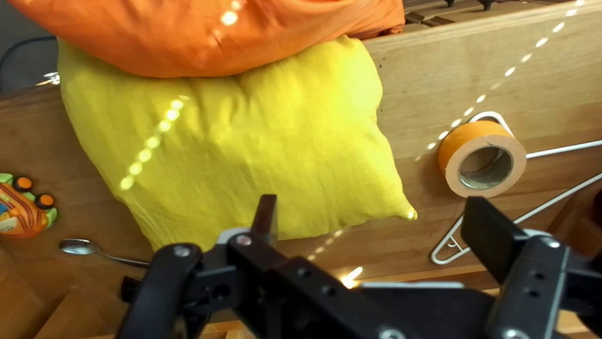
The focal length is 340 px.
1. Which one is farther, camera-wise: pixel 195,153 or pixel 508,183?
Pixel 508,183
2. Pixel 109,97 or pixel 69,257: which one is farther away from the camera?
Pixel 69,257
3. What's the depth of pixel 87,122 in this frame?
45.1 centimetres
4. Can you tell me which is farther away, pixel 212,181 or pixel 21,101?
Pixel 21,101
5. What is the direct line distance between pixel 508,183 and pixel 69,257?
81.5 centimetres
